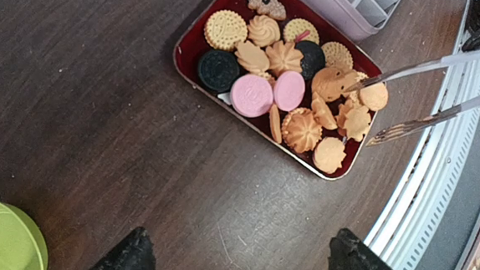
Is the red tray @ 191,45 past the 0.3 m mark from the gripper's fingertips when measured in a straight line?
No
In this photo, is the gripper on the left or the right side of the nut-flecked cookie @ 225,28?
Right
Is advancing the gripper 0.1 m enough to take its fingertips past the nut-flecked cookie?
No
